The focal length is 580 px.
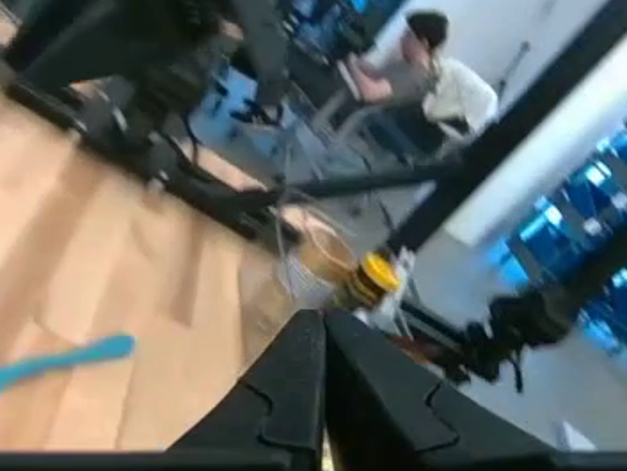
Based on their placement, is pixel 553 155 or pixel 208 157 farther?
pixel 553 155

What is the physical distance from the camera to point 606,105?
442.4 cm

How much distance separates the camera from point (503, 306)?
88.0cm

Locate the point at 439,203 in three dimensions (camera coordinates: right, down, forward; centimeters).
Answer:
(15.6, -4.0, 73.3)

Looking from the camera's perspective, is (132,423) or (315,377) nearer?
(315,377)

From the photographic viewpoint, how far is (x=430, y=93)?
354.8cm

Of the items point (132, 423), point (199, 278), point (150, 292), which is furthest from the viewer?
point (199, 278)

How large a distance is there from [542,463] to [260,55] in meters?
0.242

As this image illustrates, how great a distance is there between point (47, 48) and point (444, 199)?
21.29 inches

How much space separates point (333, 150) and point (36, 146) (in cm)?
289.9

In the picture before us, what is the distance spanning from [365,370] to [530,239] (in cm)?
505.1

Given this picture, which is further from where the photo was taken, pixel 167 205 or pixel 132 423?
pixel 167 205

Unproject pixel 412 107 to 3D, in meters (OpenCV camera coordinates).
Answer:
(0.588, -0.768, 3.498)

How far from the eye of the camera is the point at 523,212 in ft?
15.983

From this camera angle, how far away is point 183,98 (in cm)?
63.6

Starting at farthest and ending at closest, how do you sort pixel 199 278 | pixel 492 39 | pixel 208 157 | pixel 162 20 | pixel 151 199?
pixel 492 39 → pixel 208 157 → pixel 151 199 → pixel 199 278 → pixel 162 20

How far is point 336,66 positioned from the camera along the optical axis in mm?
3136

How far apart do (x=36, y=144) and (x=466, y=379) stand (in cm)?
68.1

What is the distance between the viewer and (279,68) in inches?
10.56

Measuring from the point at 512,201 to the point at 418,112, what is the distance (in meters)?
1.700

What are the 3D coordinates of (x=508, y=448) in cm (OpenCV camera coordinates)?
(2.0, 2.1, 5.9)

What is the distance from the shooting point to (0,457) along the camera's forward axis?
0.034 m

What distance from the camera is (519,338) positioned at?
85.8 centimetres
